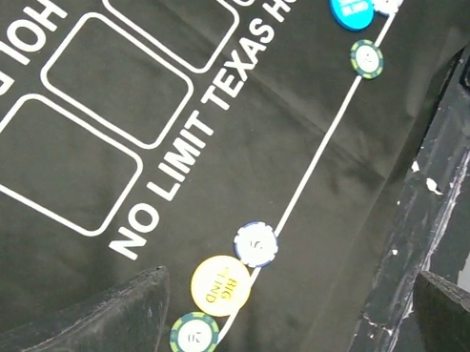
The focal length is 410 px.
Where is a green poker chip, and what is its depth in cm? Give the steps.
Pixel: (194, 329)
Edge pixels: (170, 337), (217, 337)
Size in the image = 217 − 170 = 47 px
Real size ≈ 3.8 cm
Depth = focal length × real size ÷ size in the image = 410 × 3.8 ÷ 47 = 33.1 cm
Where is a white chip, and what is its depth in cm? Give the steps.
Pixel: (256, 240)
Edge pixels: (252, 222), (259, 266)
Size in the image = √((259 − 252)² + (266 − 222)²) = 45 px
Real size ≈ 3.9 cm
Depth = focal length × real size ÷ size in the image = 410 × 3.9 ÷ 45 = 35.5 cm
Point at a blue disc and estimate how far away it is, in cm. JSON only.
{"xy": [346, 13], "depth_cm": 40.9}
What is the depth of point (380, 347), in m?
0.422
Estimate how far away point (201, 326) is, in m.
0.338
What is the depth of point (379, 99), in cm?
42.8
